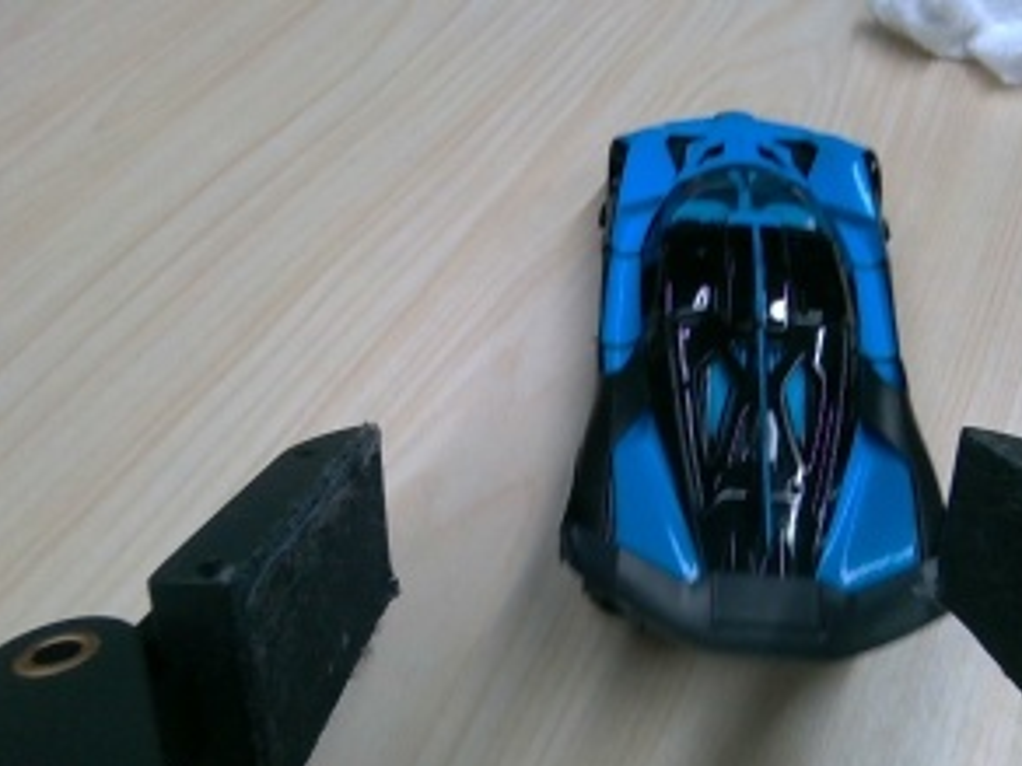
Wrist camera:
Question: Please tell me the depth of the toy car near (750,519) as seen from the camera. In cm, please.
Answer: 12.8 cm

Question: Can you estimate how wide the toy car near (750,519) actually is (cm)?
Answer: 5.9 cm

